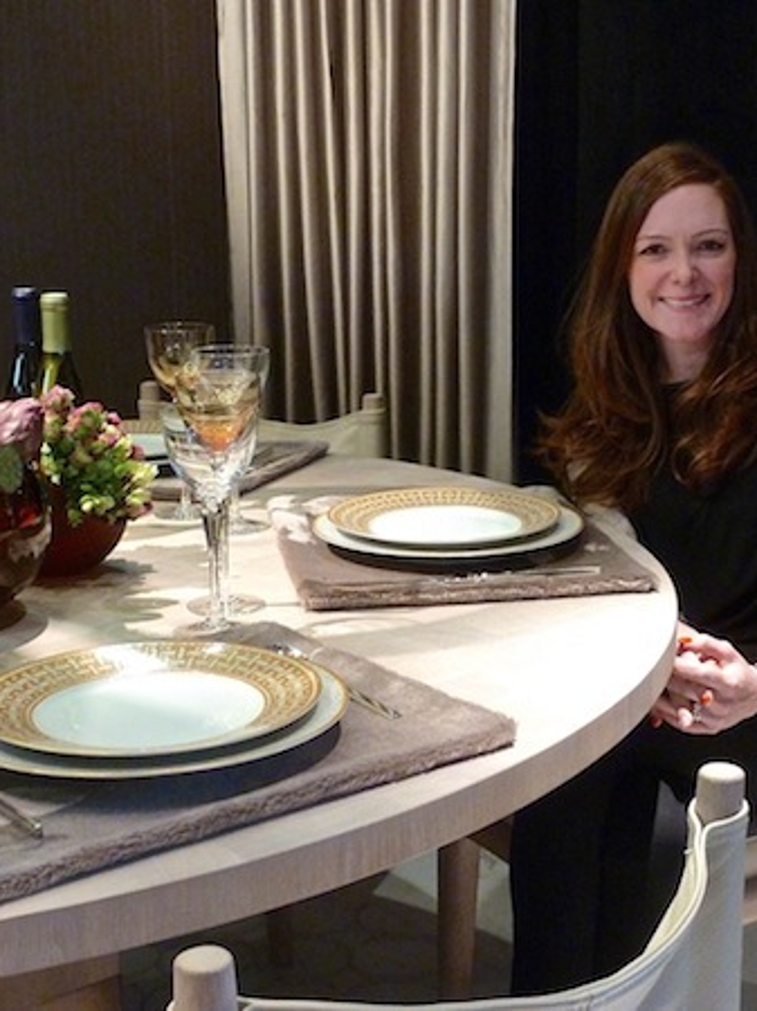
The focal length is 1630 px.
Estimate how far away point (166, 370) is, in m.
1.977
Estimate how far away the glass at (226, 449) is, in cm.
156.5
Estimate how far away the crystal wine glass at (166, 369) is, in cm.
201.9
